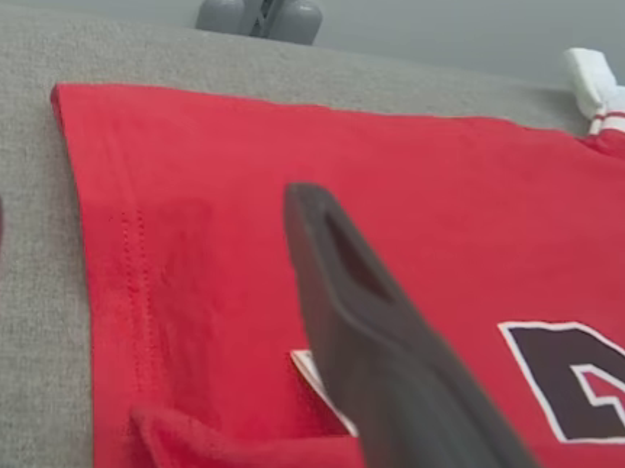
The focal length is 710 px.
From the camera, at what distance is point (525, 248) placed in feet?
0.96

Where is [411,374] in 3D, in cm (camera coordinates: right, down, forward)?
(1.0, 1.4, 8.0)

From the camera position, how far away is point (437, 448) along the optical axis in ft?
0.24

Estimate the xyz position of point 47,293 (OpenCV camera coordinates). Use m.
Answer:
(-0.078, 0.018, 0.204)

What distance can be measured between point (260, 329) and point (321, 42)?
21.36 inches

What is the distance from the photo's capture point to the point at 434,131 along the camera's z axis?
0.33 metres

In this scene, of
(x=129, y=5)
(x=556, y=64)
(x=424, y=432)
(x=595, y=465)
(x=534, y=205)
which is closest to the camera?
(x=424, y=432)

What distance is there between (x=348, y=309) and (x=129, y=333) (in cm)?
12.8

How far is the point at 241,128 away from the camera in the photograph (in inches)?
10.73

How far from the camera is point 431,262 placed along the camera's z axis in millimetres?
268

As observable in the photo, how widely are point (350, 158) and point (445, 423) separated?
21.9 centimetres

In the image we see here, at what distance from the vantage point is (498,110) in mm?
395

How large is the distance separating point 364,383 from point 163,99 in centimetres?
20.5

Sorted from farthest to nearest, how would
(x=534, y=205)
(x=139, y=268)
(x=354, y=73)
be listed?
(x=354, y=73), (x=534, y=205), (x=139, y=268)

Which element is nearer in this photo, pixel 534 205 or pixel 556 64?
pixel 534 205

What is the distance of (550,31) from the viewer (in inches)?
29.42

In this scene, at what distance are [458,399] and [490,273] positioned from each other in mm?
204

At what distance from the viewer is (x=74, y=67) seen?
11.45 inches

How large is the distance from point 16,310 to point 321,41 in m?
0.56

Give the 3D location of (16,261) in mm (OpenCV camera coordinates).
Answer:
(-89, 9, 207)

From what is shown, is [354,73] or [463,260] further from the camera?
[354,73]

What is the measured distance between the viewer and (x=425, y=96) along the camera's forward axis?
384 millimetres

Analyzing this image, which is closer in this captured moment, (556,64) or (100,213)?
(100,213)
